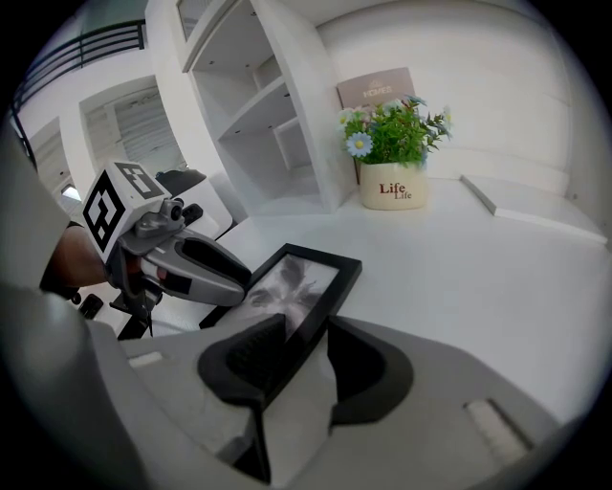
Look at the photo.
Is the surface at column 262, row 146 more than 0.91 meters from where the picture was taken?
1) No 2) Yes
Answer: 1
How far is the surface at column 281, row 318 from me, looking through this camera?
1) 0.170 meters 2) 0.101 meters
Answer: 2
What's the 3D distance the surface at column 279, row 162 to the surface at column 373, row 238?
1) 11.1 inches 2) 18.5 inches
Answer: 2
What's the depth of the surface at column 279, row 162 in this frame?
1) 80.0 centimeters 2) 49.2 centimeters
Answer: 2
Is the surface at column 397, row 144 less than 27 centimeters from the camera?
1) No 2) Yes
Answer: 2
